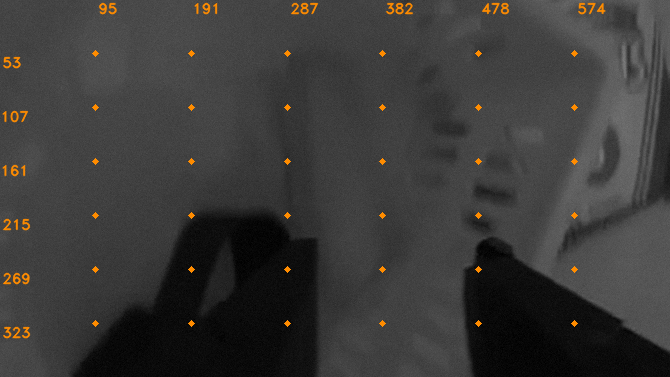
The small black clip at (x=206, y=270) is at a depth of 138 millimetres.
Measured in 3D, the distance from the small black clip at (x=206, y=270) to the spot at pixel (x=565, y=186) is 75 millimetres.
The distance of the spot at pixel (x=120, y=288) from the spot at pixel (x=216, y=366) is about 93 millimetres.
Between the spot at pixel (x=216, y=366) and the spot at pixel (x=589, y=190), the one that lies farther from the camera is the spot at pixel (x=589, y=190).
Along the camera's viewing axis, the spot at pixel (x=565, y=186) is 122 millimetres out.
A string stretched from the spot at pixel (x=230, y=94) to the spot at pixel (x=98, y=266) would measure 50 millimetres.
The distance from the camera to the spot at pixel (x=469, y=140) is 150 millimetres.
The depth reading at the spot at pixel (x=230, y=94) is 154 millimetres.
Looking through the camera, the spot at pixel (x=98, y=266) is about 148 millimetres away.
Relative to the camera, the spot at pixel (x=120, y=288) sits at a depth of 150 millimetres.
